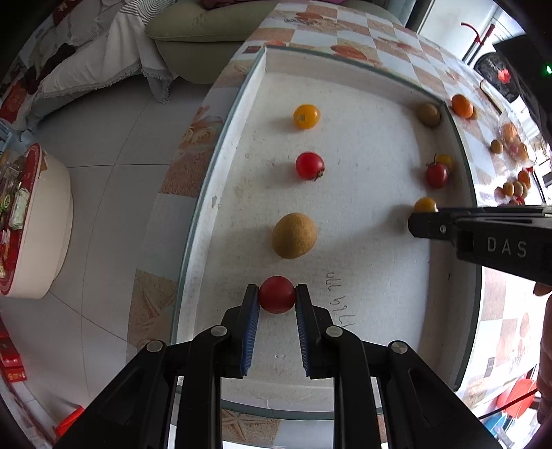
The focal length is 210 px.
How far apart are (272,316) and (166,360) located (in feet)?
0.255

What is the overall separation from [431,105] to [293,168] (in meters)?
0.184

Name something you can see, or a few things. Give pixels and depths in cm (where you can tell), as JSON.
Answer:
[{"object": "round white stool", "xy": [38, 225]}, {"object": "sofa", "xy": [193, 38]}, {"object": "white tray", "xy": [345, 73], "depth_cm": 16.5}, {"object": "tan fruit", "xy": [294, 236], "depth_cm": 11.5}, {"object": "red tomato", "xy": [277, 294], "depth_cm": 10.7}, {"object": "yellow tomato", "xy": [306, 116], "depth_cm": 14.6}]

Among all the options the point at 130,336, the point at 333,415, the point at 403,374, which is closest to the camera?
the point at 403,374

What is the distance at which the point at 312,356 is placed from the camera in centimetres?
6.5

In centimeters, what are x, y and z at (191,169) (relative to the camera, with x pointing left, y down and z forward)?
(6.9, -5.2, 15.4)

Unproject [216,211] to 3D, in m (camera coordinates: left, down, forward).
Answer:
(0.042, -0.017, 0.142)

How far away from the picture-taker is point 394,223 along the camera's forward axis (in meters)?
0.144

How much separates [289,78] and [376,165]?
128 millimetres

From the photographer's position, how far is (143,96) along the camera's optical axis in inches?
33.96

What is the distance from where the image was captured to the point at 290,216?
0.394ft

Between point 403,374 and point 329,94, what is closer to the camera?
point 403,374

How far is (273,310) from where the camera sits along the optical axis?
110 millimetres

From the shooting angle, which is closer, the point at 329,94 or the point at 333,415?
the point at 333,415

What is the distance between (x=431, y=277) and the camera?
0.448ft

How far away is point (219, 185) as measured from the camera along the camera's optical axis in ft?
0.448

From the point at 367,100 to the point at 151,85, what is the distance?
1.129m

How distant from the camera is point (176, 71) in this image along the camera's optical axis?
0.657 meters
